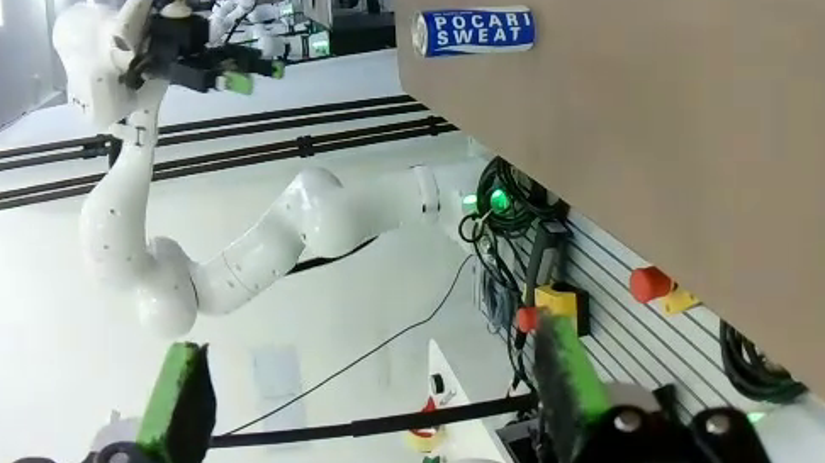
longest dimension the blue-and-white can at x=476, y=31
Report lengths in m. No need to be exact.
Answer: 0.14m.
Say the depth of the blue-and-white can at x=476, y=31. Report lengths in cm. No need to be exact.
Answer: 65cm.
